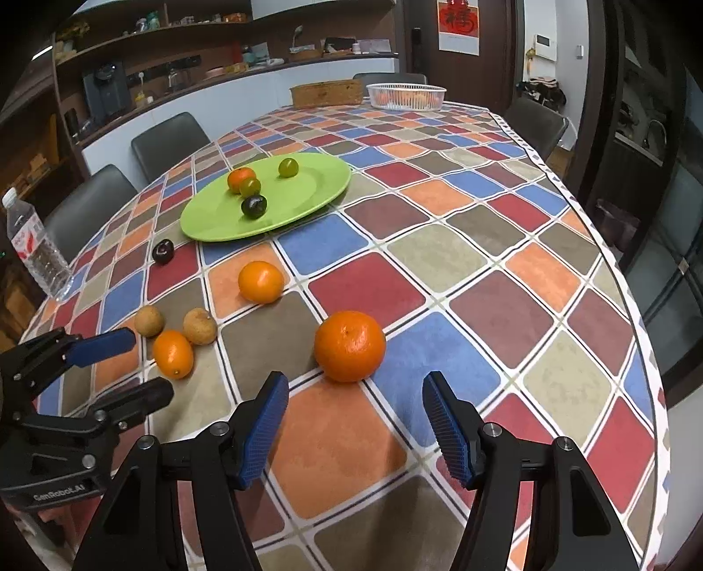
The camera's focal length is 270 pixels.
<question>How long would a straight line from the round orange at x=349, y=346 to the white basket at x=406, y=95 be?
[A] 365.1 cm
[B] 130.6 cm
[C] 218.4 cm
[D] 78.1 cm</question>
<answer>[D]</answer>
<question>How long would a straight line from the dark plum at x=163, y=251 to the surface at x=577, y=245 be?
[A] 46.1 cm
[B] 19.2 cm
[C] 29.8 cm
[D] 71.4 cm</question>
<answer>[A]</answer>
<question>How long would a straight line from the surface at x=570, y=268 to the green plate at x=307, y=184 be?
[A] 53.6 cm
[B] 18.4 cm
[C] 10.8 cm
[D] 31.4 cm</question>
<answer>[D]</answer>
